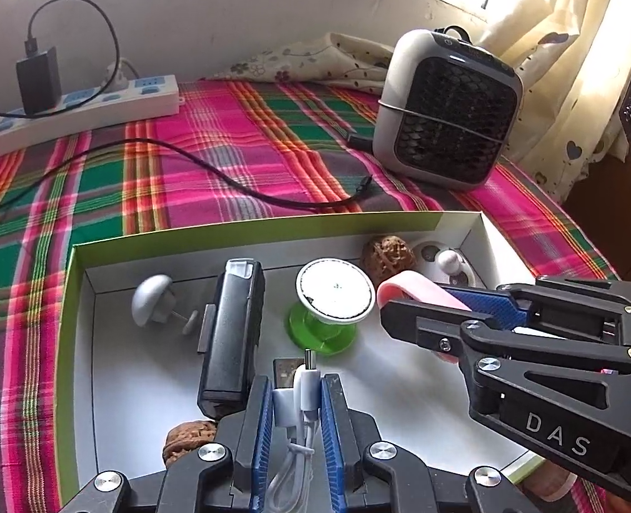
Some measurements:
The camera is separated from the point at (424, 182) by 0.30m.
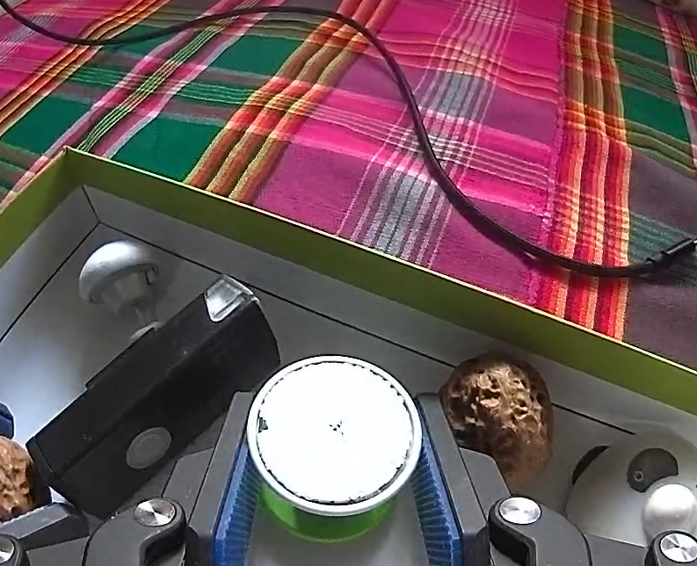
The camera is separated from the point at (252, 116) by 0.21m.
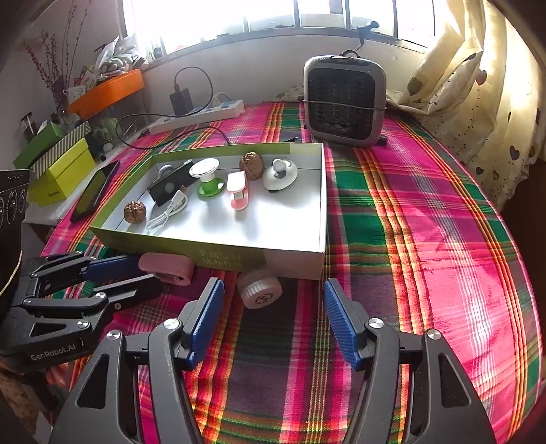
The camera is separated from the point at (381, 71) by 0.18m.
